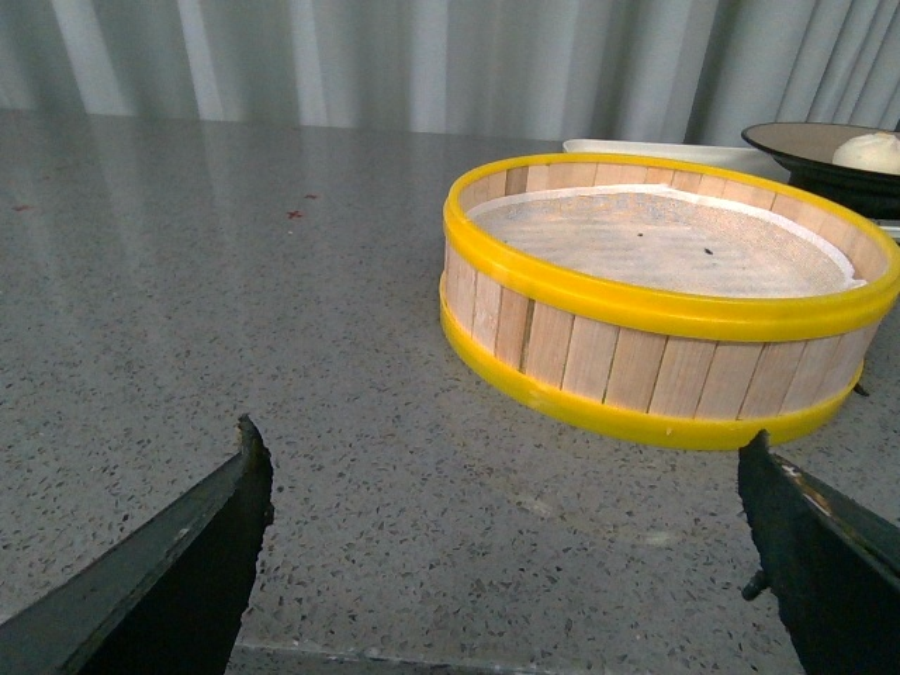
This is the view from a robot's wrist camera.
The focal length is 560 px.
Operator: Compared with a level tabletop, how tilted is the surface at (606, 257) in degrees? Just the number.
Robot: 1
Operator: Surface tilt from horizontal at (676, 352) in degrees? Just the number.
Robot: 90
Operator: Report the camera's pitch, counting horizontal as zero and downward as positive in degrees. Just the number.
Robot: 31
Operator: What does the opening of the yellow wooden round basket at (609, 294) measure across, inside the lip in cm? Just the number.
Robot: 21.0
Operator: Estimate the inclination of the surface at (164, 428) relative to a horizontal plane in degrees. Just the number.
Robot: 0
